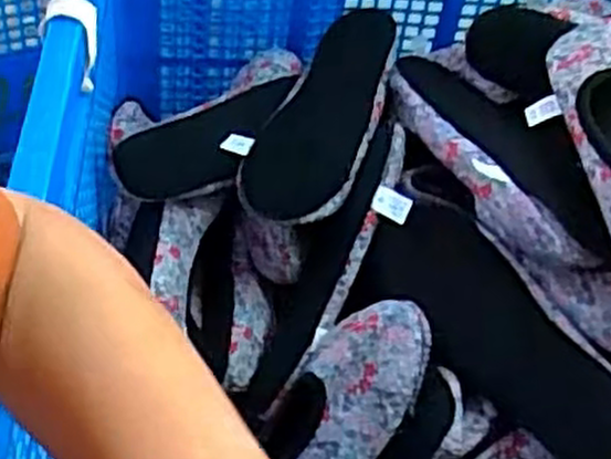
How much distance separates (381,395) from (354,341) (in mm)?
44

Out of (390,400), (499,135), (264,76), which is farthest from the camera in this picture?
(264,76)

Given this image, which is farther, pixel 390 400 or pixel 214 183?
pixel 214 183

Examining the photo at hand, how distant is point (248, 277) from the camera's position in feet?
2.66

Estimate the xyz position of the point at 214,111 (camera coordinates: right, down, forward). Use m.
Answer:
(-0.084, -0.109, 0.798)

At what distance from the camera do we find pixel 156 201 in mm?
755

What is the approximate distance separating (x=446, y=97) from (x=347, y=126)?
0.324 feet

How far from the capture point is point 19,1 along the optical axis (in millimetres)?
885

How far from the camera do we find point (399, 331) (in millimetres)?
678

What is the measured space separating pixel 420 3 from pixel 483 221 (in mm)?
303

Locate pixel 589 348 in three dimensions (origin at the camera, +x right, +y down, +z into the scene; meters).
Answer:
(0.197, 0.082, 0.662)

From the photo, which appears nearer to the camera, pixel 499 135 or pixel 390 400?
pixel 390 400

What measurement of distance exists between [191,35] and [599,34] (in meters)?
0.41

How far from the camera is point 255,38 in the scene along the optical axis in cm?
93.0

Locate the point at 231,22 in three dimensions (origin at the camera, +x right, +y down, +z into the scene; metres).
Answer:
(-0.079, -0.220, 0.916)

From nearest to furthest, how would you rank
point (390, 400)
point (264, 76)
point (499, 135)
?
1. point (390, 400)
2. point (499, 135)
3. point (264, 76)

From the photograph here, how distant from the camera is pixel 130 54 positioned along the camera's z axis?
902mm

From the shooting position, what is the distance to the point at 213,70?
95.0 cm

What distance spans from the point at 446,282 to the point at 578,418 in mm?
130

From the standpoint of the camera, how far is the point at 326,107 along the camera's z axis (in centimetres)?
79.9

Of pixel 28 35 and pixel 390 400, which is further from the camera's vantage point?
pixel 28 35

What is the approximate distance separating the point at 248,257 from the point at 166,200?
10.6 centimetres

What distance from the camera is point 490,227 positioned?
70.5 centimetres
